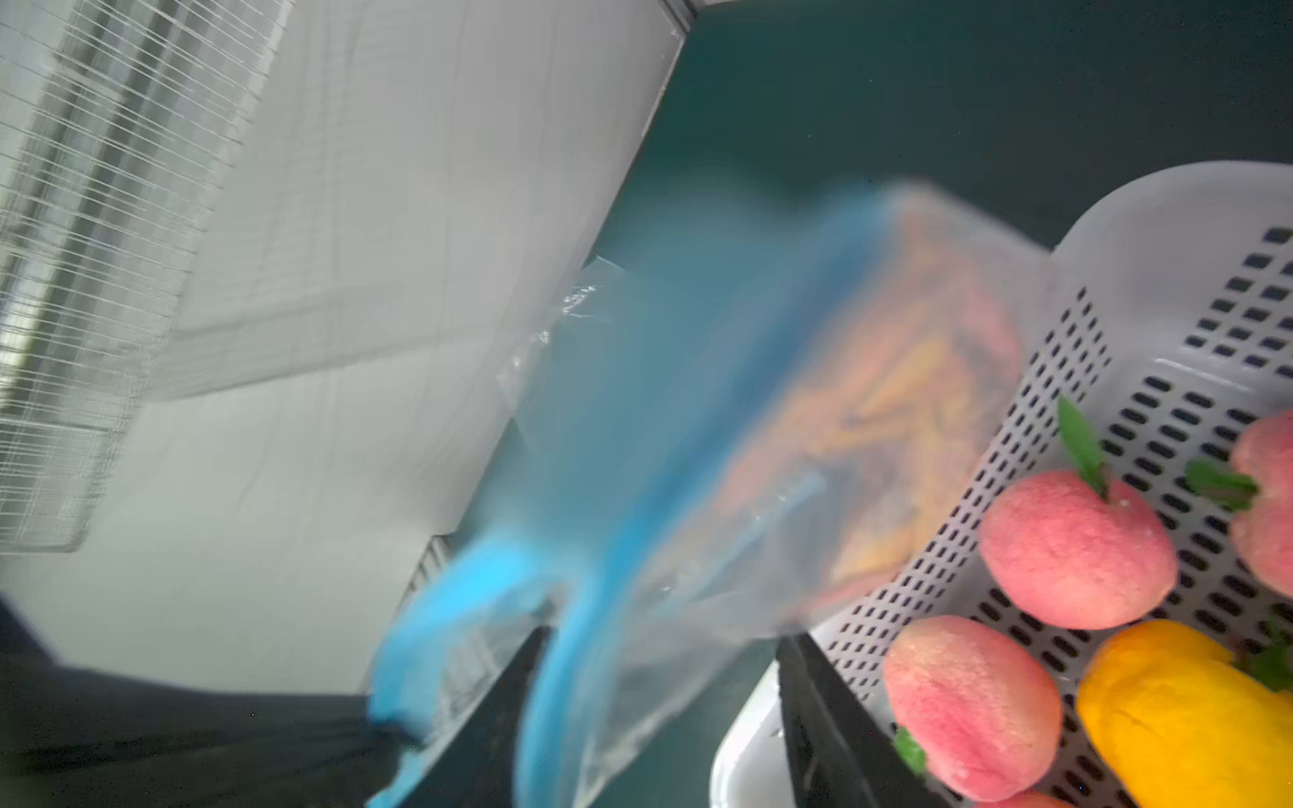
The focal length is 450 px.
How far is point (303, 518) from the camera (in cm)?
51.9
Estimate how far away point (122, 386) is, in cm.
37.9
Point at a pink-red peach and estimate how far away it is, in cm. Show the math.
Position in the image: (972, 694)
Edge pixels: (916, 741), (1035, 661)
Size in pixels = √((1035 - 916)² + (741 - 661)²) = 143 px
Physical size ≈ 6.7 cm
Depth = focal length × physical size / size in pixels = 450 × 6.7 / 143 = 21.1 cm
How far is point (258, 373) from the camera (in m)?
0.44
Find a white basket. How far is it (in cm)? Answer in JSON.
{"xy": [1165, 349], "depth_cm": 22.6}
